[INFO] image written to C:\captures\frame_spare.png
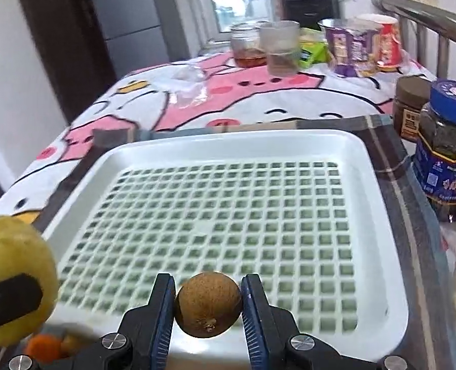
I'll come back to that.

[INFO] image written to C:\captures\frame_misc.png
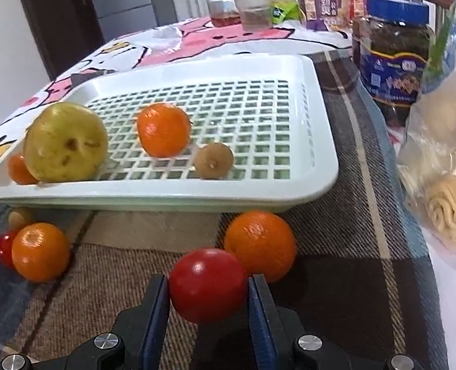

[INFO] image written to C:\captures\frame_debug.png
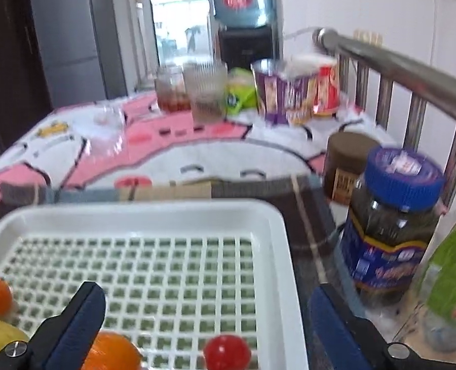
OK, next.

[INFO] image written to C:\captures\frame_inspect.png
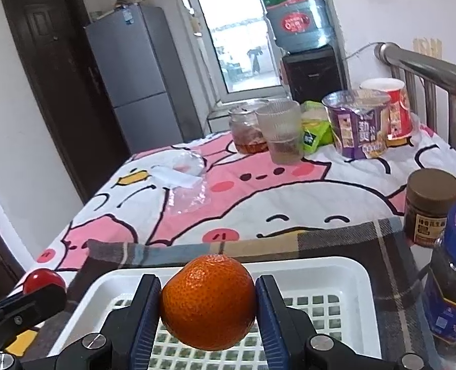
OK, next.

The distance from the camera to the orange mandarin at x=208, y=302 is 10.3 centimeters.
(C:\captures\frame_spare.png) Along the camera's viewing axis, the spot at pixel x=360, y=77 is 55.8 centimeters out.
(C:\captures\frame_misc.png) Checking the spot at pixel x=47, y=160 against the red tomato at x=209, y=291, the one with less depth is the red tomato at x=209, y=291.
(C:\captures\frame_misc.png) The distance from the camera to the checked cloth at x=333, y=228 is 18.5 centimeters.
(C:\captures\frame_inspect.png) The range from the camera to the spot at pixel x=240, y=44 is 284.0 centimeters.
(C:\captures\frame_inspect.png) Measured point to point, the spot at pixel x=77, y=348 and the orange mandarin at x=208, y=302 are 4.8 centimeters apart.
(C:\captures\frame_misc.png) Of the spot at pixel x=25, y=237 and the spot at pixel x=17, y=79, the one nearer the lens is the spot at pixel x=25, y=237.
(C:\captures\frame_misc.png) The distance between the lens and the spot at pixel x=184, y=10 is 261.5 centimeters.
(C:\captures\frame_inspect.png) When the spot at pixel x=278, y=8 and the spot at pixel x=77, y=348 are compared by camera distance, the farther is the spot at pixel x=278, y=8.
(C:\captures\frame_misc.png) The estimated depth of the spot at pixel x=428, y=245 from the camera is 16.1 centimeters.
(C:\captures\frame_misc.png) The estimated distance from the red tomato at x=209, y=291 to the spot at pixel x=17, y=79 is 199.9 centimeters.
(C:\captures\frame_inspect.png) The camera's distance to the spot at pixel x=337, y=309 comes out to 27.0 centimeters.
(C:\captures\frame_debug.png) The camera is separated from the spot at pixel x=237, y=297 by 24.1 centimeters.
